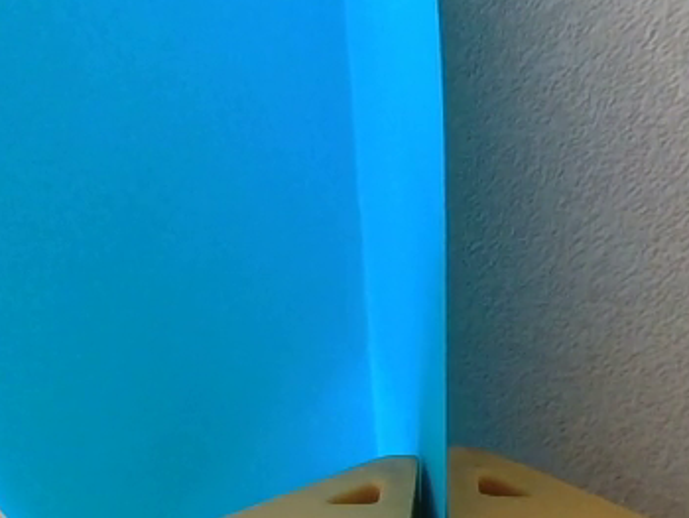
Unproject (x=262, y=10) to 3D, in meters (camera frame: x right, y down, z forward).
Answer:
(-0.010, -0.032, 0.100)

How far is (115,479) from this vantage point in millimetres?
119

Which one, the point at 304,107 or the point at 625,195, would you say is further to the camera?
the point at 304,107

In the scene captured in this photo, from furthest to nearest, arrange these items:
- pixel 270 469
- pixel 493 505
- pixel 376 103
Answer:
pixel 270 469
pixel 376 103
pixel 493 505

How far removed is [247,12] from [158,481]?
0.069m

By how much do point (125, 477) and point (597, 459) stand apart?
2.69 inches

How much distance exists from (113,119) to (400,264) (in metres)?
0.041

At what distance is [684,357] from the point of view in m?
0.080

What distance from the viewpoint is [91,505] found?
4.71 inches

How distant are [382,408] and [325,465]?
1.4 cm

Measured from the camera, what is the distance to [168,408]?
0.116 meters

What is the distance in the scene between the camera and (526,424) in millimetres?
98

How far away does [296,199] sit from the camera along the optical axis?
4.24 inches

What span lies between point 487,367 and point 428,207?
0.026 metres

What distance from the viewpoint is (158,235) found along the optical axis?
107 millimetres

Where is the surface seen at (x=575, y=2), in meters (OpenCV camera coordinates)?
(0.024, -0.027, 0.078)

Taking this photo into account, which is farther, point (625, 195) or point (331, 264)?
point (331, 264)

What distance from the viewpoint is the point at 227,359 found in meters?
0.114

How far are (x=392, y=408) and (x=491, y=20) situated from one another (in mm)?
55

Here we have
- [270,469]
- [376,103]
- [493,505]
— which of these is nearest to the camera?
[493,505]

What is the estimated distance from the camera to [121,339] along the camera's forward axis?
0.111m

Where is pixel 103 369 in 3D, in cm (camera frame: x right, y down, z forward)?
(-3.3, 1.5, 11.2)

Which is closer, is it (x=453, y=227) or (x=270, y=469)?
(x=453, y=227)
